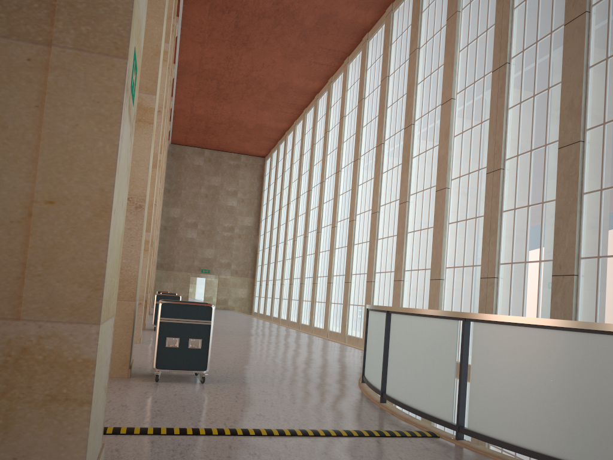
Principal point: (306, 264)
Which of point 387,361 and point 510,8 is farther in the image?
point 510,8

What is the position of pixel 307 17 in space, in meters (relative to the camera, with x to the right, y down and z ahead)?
(0.08, -13.69, 29.30)

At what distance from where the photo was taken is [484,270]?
17.3m

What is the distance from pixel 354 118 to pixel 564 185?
19.3 m

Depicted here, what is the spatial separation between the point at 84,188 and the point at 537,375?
5.33 meters

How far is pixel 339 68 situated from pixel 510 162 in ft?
70.7

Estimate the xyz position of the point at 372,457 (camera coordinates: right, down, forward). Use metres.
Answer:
(0.76, 2.25, 6.18)

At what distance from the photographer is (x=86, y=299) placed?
3.98 metres

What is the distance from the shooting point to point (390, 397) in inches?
361

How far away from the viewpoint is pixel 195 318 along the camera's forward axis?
10.2 m

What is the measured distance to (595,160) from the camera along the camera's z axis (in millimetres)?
13431

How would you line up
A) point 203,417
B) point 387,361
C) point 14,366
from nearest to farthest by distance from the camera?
1. point 14,366
2. point 203,417
3. point 387,361

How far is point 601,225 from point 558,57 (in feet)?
17.5

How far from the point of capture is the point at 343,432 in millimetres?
7104

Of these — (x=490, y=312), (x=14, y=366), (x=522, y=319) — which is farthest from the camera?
(x=490, y=312)

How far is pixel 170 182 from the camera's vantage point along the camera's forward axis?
56.8 metres

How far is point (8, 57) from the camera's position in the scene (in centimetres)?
393

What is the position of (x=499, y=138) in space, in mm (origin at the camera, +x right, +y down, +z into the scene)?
(6270, -4112, 17203)

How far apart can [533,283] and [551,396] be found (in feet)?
32.4

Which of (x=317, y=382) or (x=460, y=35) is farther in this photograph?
(x=460, y=35)

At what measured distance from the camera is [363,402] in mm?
9629

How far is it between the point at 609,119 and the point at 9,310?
45.8 feet

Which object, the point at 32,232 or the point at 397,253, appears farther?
the point at 397,253
